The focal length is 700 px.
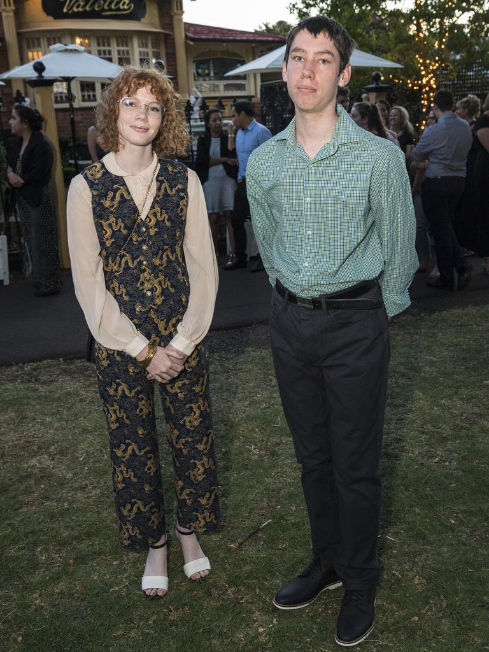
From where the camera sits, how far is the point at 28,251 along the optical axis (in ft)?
30.6

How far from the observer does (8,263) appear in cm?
1036

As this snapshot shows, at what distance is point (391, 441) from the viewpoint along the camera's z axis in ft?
14.9

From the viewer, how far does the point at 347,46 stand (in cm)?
251

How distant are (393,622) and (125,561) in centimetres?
133

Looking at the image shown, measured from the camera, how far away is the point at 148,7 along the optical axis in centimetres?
2859

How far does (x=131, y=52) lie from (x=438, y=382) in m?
26.7

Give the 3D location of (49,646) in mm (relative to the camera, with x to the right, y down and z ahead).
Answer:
(-804, 1320, 2887)

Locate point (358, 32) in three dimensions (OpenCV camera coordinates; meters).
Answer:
(4.07, -10.53, 25.12)

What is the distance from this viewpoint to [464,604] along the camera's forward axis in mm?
3010

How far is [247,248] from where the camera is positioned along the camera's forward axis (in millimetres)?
10688

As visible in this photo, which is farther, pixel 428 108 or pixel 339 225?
pixel 428 108

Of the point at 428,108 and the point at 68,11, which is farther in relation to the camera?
the point at 68,11

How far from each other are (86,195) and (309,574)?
187 centimetres

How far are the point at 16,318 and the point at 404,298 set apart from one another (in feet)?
20.4

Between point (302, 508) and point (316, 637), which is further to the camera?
point (302, 508)

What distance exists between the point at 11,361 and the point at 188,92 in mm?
25751

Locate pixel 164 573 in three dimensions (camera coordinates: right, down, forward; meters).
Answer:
(-0.37, 1.13, 3.21)

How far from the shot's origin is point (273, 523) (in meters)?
3.71

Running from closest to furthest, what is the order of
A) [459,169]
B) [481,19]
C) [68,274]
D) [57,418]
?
[57,418]
[459,169]
[68,274]
[481,19]

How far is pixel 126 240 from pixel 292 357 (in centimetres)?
81

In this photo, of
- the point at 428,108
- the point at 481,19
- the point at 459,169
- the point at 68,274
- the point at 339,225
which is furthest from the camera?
the point at 481,19

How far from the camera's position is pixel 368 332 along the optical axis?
2.58 metres
